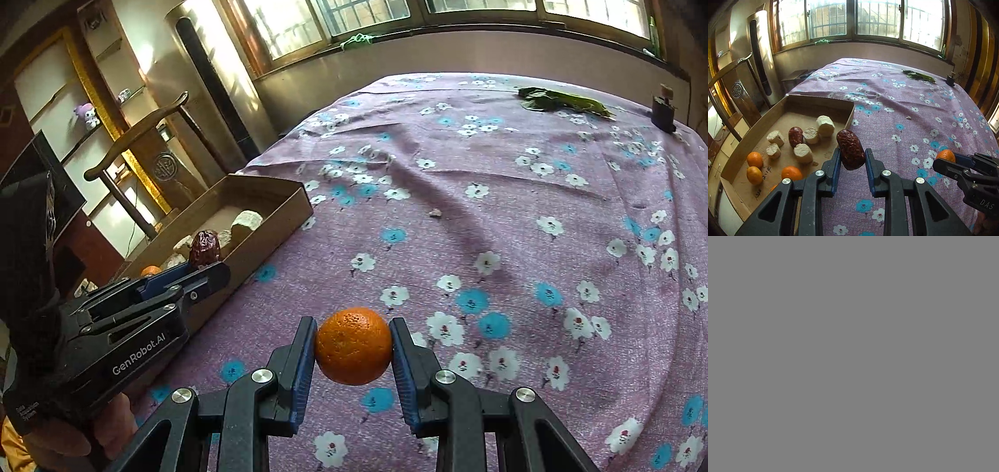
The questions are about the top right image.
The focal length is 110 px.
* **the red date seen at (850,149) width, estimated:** 2.3cm
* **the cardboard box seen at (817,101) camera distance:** 26.4cm
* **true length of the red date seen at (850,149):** 4.4cm
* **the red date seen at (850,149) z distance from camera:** 10.7cm
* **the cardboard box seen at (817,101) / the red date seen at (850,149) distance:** 19.6cm
